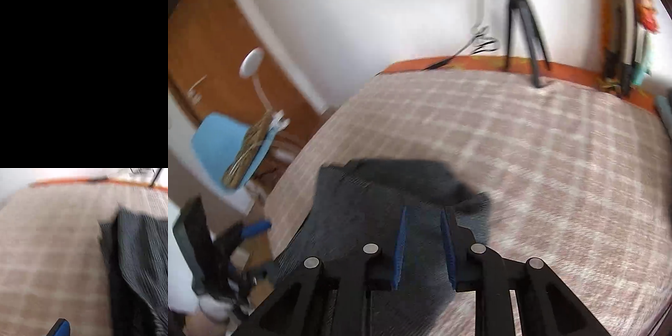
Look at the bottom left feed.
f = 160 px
(1) Report the depth value at the plaid bed cover at (24, 270).
[A] 0.95 metres
[B] 0.46 metres
[C] 0.22 metres
[D] 0.10 metres
Solution: C
(2) What's the range from the camera to the spot at pixel (28, 235)?
[A] 1.89 metres
[B] 0.28 metres
[C] 1.00 metres
[D] 0.53 metres
Solution: B
(3) the camera and the spot at pixel (45, 314) less than 0.069 metres apart?
[A] Yes
[B] No
Solution: B
(4) Check whether the spot at pixel (47, 191) lies at a greater depth than the spot at pixel (108, 202).
[A] Yes
[B] No
Solution: A
(5) Please compute the straight-line distance between the spot at pixel (134, 176) and the plaid bed cover at (24, 270).
[A] 1.04 metres
[B] 0.49 metres
Solution: B
(6) depth of the spot at pixel (21, 199) relative to the spot at pixel (71, 319), how much more
[A] 0.27 metres
[B] 0.15 metres
[C] 0.08 metres
[D] 0.04 metres
Solution: A
(7) Camera distance of the spot at pixel (134, 176)?
[A] 0.28 metres
[B] 0.51 metres
Solution: B
(8) How much is the distance from the spot at pixel (108, 202) to the spot at pixel (45, 314)?
[A] 0.96 metres
[B] 0.64 metres
[C] 0.29 metres
[D] 0.43 metres
Solution: C
